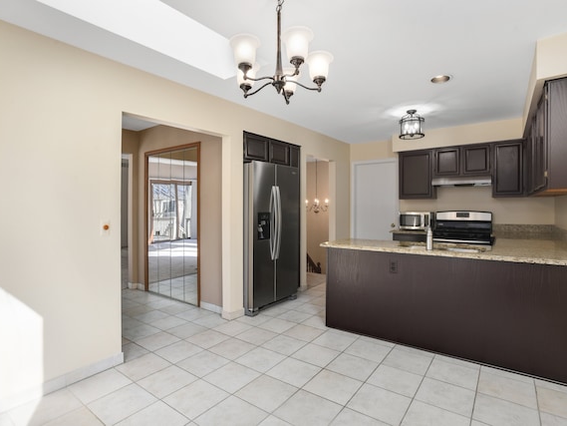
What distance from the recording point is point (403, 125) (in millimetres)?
4106

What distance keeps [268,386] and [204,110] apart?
274 cm

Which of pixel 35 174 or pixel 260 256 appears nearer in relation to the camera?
pixel 35 174

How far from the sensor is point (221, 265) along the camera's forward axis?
12.9ft

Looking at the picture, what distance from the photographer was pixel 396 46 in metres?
2.57

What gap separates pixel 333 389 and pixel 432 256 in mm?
1498

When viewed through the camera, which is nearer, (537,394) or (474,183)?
(537,394)

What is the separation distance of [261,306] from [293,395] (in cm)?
184

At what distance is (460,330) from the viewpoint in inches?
112

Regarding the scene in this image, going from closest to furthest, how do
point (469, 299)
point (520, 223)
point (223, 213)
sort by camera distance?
1. point (469, 299)
2. point (223, 213)
3. point (520, 223)

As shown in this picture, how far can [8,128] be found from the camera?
207cm

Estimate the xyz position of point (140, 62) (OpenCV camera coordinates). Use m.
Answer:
(-1.24, -1.30, 2.68)

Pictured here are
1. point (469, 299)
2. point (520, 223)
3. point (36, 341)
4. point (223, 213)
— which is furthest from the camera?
point (520, 223)

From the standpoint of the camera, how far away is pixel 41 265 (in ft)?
7.30

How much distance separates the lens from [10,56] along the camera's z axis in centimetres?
209

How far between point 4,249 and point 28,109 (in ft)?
3.25

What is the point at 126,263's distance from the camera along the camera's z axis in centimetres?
713

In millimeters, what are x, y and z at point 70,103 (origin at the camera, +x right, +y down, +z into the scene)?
(-1651, -848, 2378)

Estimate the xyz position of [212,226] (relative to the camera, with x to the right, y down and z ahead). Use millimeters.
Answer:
(-921, 180, 4049)

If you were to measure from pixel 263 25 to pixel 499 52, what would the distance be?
6.53 ft

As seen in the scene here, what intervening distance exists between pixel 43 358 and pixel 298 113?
369cm

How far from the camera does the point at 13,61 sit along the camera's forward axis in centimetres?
210

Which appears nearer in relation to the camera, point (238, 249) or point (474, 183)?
point (238, 249)
